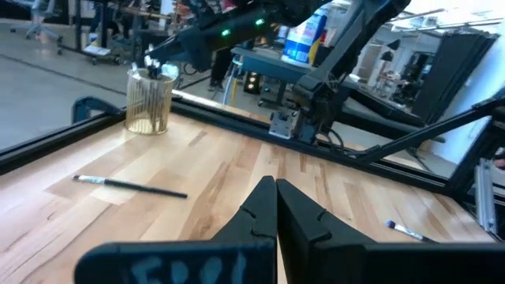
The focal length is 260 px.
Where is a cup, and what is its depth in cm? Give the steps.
Pixel: (150, 100)
Edges: (149, 134), (152, 77)
Size in the image = √((152 − 149)² + (134 − 77)²) = 57 px
Physical size ≈ 10.5 cm
Distance from the camera = focal length × physical size / size in the image = 260 × 10.5 / 57 = 47.9 cm
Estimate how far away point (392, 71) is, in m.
4.041
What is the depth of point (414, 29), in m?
3.779
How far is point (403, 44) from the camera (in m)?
3.884
